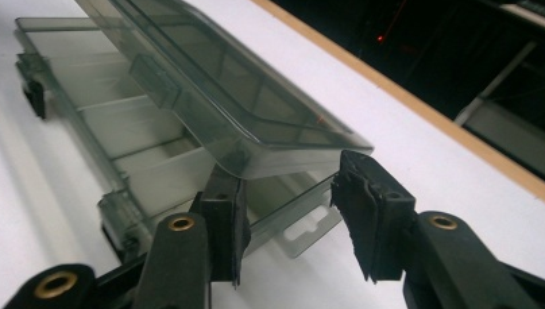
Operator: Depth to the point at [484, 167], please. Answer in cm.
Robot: Roughly 30.9 centimetres.
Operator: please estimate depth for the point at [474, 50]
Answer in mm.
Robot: Roughly 1535 millimetres.
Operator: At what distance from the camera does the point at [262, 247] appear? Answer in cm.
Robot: Roughly 16.5 centimetres.
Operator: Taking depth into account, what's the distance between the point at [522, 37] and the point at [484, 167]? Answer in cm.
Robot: Roughly 75.7 centimetres.
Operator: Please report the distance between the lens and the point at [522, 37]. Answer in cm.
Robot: Roughly 80.8 centimetres.
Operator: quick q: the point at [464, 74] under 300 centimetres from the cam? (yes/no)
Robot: Yes.
